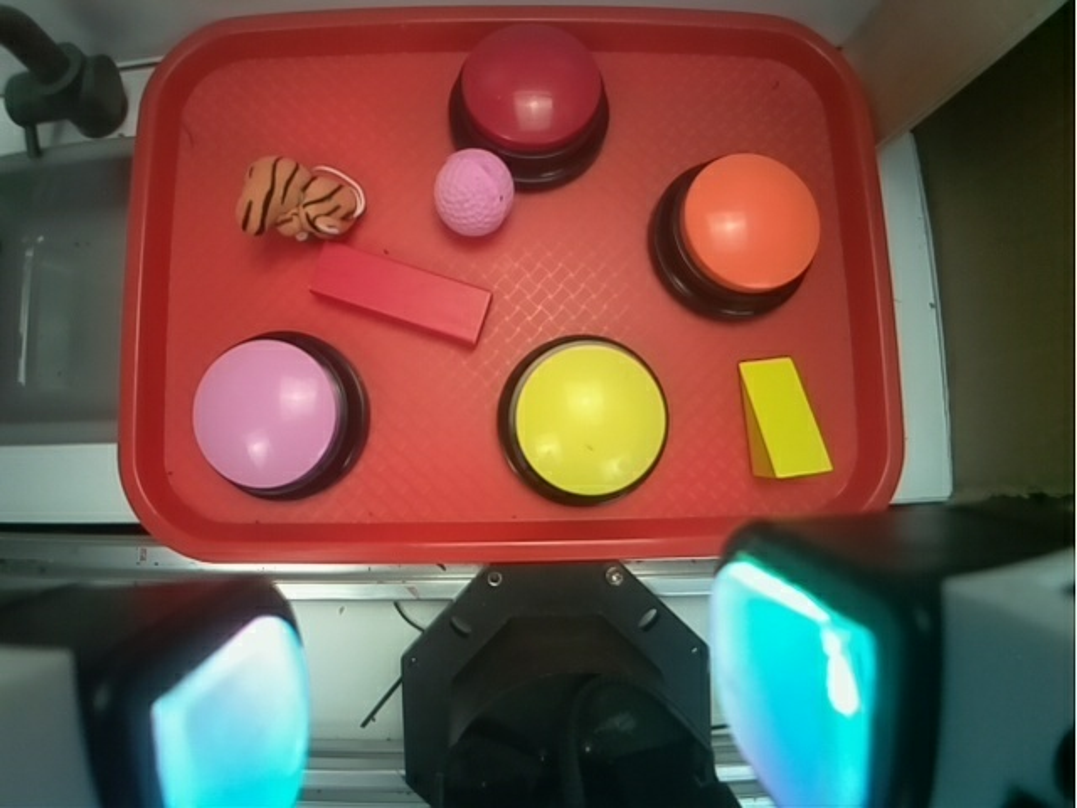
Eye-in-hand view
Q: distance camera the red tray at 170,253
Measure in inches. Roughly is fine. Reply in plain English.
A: The camera is separated from the red tray at 170,253 by 12 in.
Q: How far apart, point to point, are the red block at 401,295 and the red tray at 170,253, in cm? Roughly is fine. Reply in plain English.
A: The red block at 401,295 and the red tray at 170,253 sit about 14 cm from each other.
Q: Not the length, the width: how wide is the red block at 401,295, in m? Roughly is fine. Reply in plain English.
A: The physical width of the red block at 401,295 comes out to 0.03 m.
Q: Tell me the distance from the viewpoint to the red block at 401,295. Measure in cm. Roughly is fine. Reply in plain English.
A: The z-distance from the camera to the red block at 401,295 is 29 cm.
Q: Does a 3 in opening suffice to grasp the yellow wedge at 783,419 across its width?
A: Yes
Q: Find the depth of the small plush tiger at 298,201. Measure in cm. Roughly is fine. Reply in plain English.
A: Looking through the camera, the small plush tiger at 298,201 is about 28 cm away.
